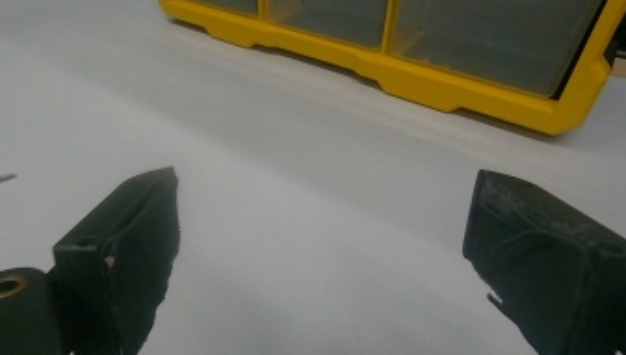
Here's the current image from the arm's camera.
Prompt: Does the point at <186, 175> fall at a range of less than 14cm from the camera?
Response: no

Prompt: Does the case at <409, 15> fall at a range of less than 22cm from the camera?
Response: no

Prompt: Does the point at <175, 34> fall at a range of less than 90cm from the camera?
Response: yes

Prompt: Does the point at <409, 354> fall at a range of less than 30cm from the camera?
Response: yes

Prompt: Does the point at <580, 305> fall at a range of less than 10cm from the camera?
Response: yes

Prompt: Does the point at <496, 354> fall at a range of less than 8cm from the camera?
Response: no

